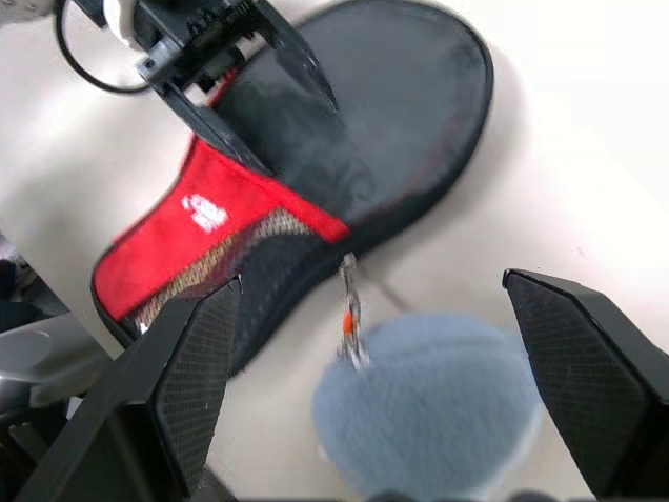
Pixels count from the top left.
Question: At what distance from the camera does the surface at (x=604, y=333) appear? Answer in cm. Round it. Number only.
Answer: 7

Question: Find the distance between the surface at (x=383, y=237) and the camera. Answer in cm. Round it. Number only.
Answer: 21

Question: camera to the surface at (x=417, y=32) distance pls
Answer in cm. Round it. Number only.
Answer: 24

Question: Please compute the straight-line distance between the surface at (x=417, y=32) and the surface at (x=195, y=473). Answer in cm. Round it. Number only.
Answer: 25

